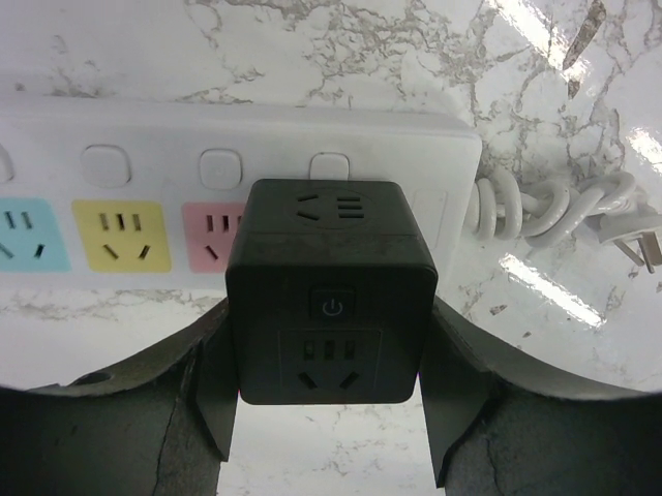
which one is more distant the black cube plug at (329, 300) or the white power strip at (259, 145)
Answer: I think the white power strip.
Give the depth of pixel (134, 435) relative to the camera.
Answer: Roughly 2.5 inches from the viewpoint.
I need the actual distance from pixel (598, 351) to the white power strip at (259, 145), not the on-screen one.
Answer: approx 10.4 inches
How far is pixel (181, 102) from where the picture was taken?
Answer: Looks like 6.6 inches.
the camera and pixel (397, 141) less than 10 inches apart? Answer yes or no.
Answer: Yes
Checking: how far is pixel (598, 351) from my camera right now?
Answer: Around 10.8 inches.
